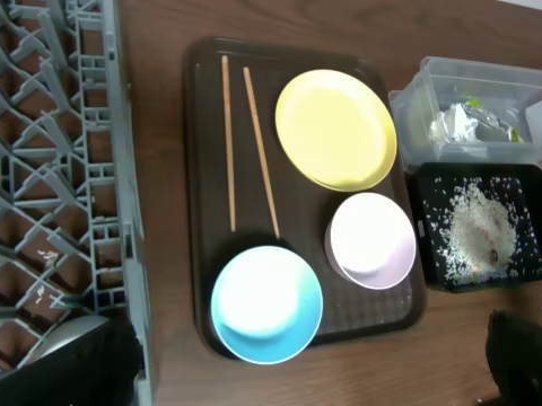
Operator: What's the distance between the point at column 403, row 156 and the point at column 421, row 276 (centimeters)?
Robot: Straight line: 17.9 centimeters.
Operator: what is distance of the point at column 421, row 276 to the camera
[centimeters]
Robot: 49.4 centimeters, roughly.
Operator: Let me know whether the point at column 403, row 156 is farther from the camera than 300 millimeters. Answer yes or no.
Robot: Yes.
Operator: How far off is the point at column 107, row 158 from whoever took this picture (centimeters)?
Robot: About 42.2 centimeters from the camera.
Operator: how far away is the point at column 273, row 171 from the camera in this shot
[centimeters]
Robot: Depth: 47.7 centimeters.
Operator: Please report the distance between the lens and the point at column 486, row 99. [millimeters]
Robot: Estimated at 597 millimeters.
